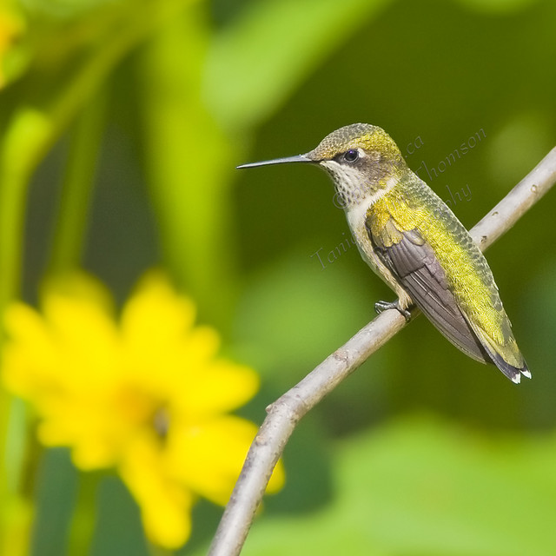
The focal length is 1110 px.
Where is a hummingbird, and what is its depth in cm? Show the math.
Pixel: (414, 243)
Edge pixels: (328, 136), (526, 376)
Apparent span = √((526 − 328)² + (376 − 136)²) = 311 px
Actual span ≈ 7.0 cm
Distance = focal length × actual span / apparent span = 1110 × 7.0 / 311 = 25.0 cm
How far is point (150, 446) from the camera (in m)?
0.332
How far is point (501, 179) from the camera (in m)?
0.339
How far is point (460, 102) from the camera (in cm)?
34.5
